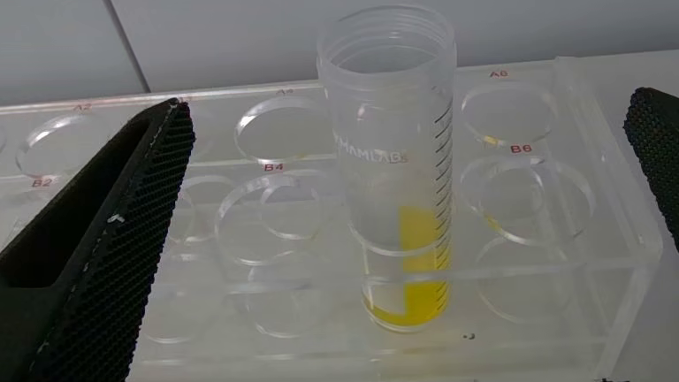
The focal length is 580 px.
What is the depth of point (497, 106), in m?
0.188
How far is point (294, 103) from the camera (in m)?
0.198
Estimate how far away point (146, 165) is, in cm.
10.0
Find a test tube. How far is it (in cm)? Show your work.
Position in the image: (385, 47)
Endpoints: (339, 168), (451, 168)
Apparent size = 451 − 339 = 112 px
True size ≈ 2.7 cm
Distance = focal length × true size ÷ apparent size = 580 × 2.7 ÷ 112 = 14.0 cm
